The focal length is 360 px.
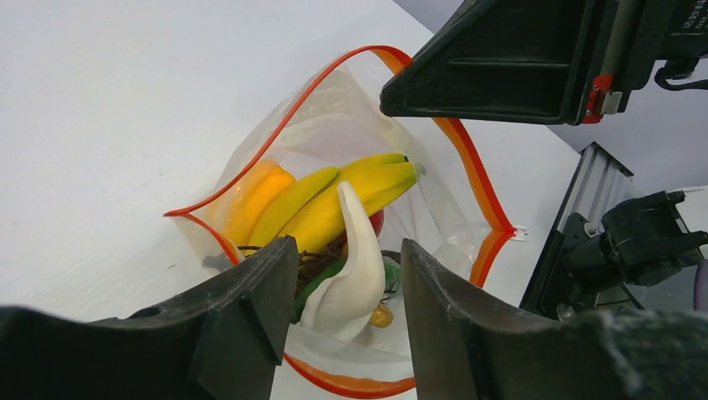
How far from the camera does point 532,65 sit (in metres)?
0.152

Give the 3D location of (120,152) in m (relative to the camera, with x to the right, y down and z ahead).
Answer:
(-0.232, -0.050, 0.349)

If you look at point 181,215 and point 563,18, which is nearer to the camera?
point 563,18

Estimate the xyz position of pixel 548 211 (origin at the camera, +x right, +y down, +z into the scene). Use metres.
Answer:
(0.284, 0.010, 0.539)

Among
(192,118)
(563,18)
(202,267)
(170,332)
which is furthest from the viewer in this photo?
(192,118)

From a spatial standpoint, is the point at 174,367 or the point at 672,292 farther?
the point at 672,292

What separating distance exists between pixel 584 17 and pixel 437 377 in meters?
0.142

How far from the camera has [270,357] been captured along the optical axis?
0.109 m

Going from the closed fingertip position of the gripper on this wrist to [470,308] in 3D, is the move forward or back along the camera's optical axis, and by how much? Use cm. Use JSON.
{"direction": "back", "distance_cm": 7.3}

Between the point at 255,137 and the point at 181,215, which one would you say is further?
the point at 255,137

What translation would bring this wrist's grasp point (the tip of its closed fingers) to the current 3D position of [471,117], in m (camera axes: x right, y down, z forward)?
(0.056, -0.056, 0.016)

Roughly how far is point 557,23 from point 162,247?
32.9 cm

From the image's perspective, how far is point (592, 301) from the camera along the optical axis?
47.1cm

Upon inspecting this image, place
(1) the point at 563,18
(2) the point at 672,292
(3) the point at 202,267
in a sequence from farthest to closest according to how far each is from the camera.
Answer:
(2) the point at 672,292, (3) the point at 202,267, (1) the point at 563,18

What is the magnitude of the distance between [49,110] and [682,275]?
34.36 inches

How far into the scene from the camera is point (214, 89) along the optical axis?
42.7cm

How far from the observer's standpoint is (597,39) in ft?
0.451

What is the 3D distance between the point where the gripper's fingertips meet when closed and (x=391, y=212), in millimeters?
285

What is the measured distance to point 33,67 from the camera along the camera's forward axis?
1.179ft

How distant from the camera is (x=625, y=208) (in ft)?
1.327

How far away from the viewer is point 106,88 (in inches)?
14.84

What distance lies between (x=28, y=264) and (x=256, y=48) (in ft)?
1.151

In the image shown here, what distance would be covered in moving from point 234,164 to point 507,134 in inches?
17.34

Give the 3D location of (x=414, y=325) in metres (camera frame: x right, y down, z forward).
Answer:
(0.016, 0.036, 0.107)

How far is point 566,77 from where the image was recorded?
15.0cm

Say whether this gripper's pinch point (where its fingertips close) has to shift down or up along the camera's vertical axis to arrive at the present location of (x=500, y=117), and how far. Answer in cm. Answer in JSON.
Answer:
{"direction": "up", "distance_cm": 5.6}

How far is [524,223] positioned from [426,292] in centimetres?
46.6
